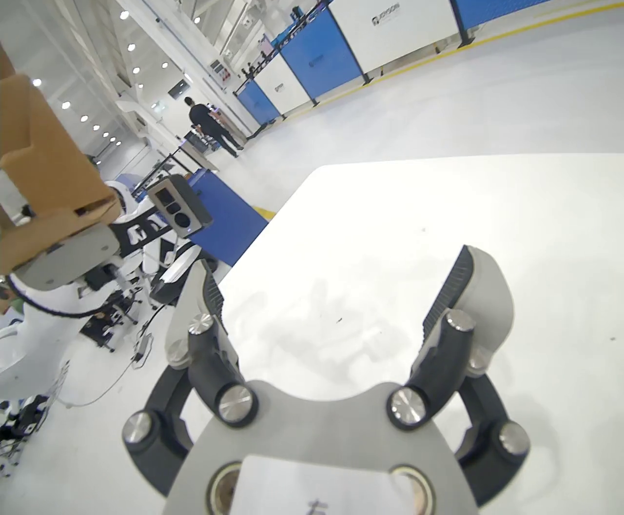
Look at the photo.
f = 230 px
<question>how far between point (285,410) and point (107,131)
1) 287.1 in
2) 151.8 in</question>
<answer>1</answer>
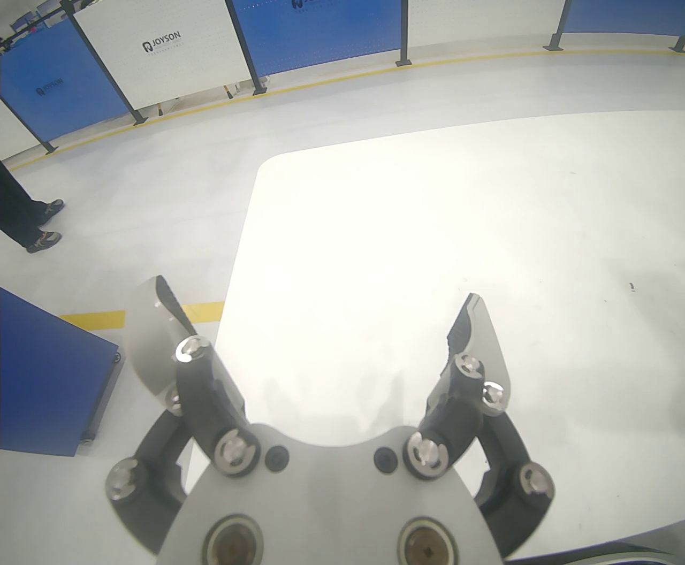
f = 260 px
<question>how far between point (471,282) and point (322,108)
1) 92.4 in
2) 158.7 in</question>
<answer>1</answer>
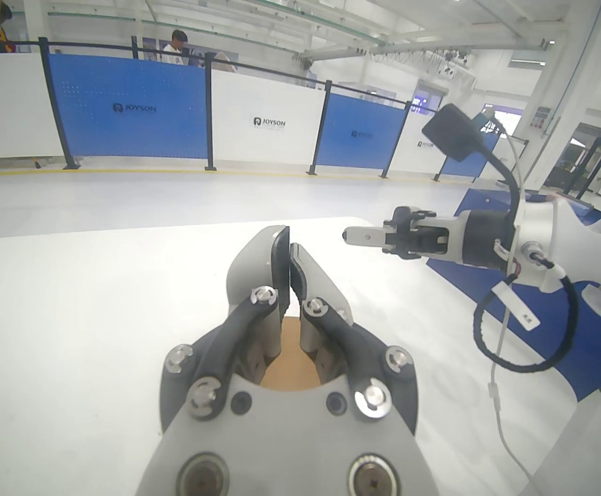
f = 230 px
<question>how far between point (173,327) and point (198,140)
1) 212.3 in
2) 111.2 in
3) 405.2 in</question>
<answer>2</answer>
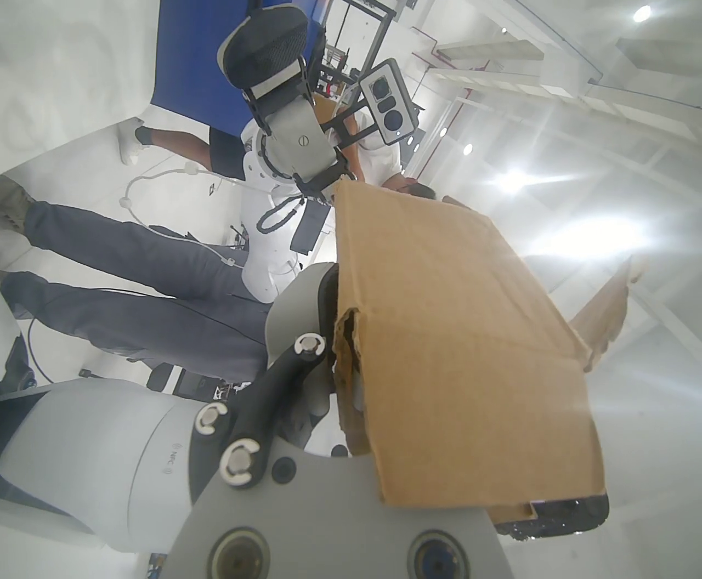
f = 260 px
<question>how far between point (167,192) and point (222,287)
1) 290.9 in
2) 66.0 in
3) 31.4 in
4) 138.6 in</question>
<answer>2</answer>
